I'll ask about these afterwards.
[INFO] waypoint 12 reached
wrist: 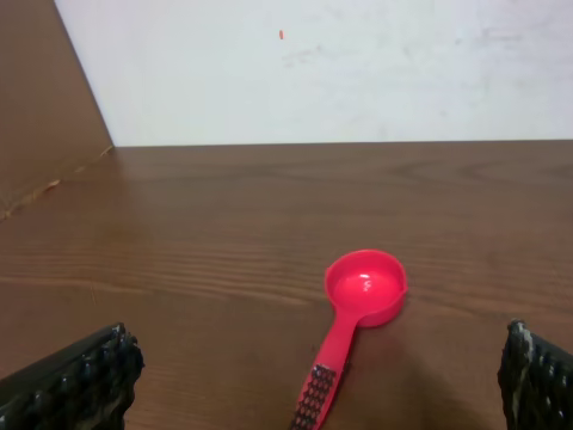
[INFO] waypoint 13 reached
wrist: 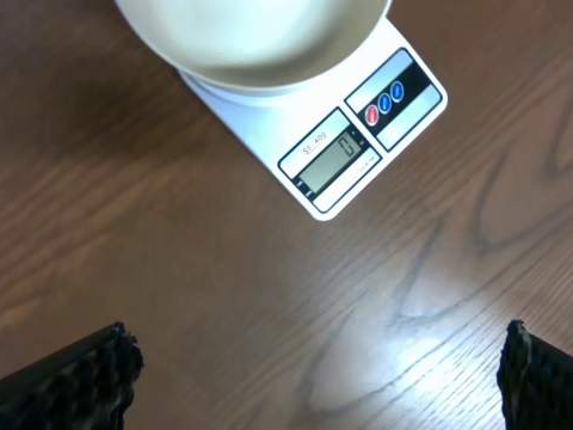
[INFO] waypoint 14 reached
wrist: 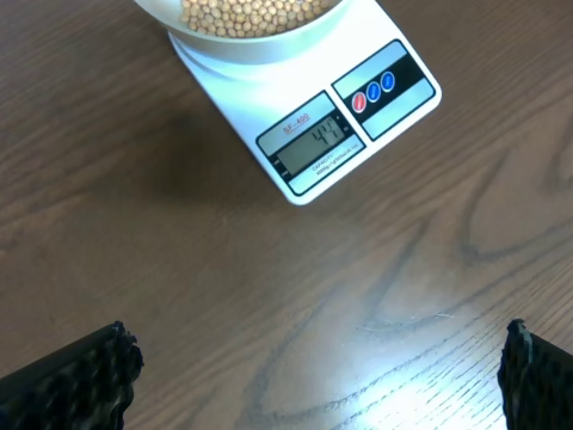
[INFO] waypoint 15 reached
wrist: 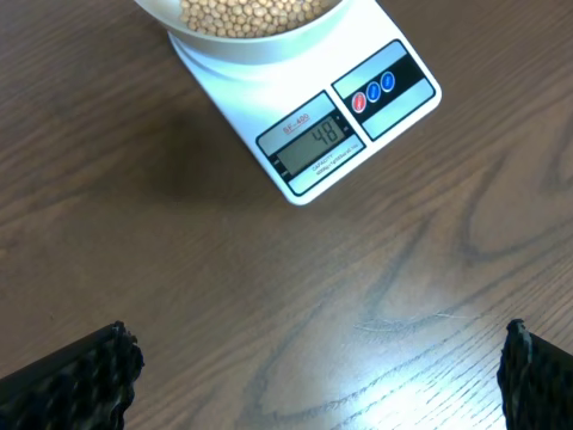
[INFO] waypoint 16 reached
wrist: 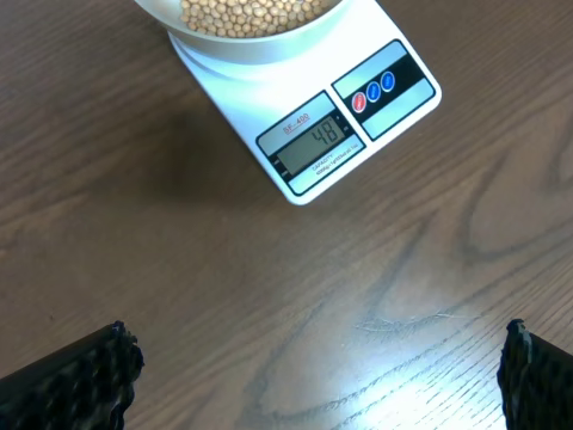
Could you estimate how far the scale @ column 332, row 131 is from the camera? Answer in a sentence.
Measured from the camera, the scale @ column 332, row 131 is 297 millimeters away.

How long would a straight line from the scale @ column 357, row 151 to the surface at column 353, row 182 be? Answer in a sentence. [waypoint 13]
The actual distance between the scale @ column 357, row 151 and the surface at column 353, row 182 is close to 25 millimeters.

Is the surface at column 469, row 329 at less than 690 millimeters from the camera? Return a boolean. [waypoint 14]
True

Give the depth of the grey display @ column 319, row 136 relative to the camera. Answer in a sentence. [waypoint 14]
From where the picture was taken, the grey display @ column 319, row 136 is about 297 millimeters away.

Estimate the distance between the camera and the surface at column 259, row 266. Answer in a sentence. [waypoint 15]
The surface at column 259, row 266 lies at roughly 304 millimeters from the camera.

